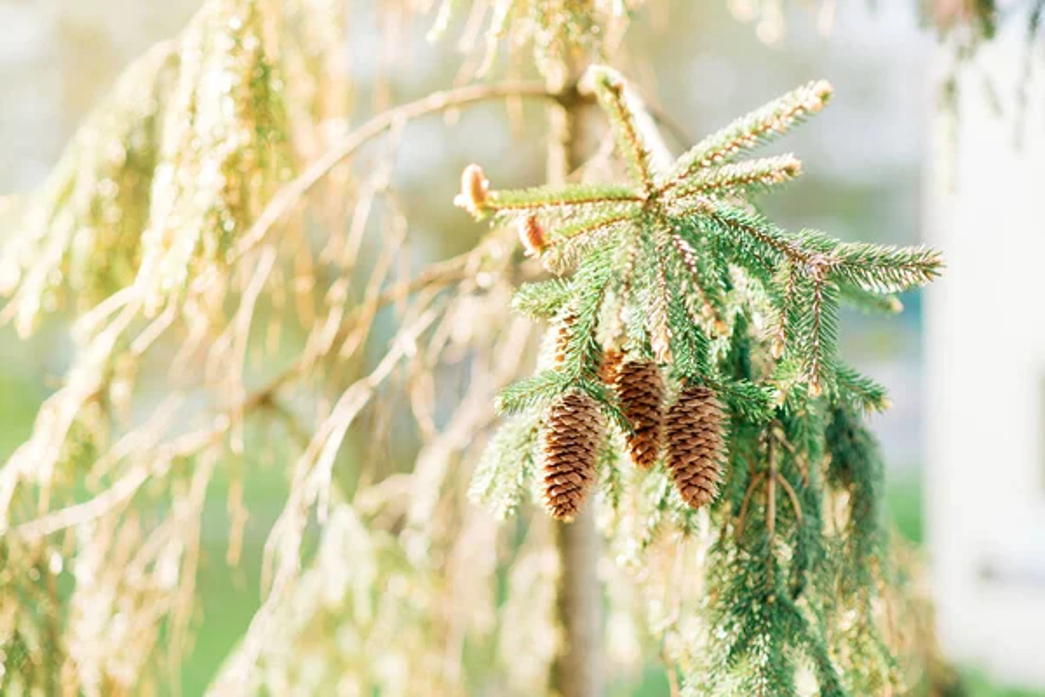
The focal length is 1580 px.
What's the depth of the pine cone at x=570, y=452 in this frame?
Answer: Looks like 0.996 m.
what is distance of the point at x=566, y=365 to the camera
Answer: 1.029 m.
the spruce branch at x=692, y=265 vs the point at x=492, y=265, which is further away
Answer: It's the point at x=492, y=265.
